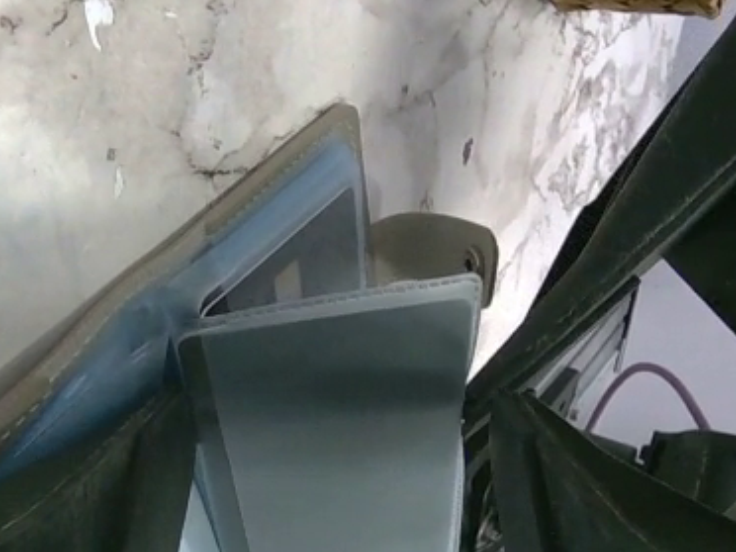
closest between the spot at pixel (382, 153) and the spot at pixel (501, 479) ... The spot at pixel (501, 479).
distance between the spot at pixel (382, 153) and the spot at pixel (204, 42) ... 0.082 meters.
the spot at pixel (531, 68) distance from lens ... 0.315 meters.
farther target (the spot at pixel (357, 163), the spot at pixel (204, 42)) ... The spot at pixel (357, 163).
farther of the spot at pixel (274, 12) and the spot at pixel (467, 147) ... The spot at pixel (467, 147).
the spot at pixel (467, 147)–the spot at pixel (531, 68) distance ... 0.065 meters.
distance from the spot at pixel (501, 479) to the spot at pixel (274, 12) ... 0.102 meters.
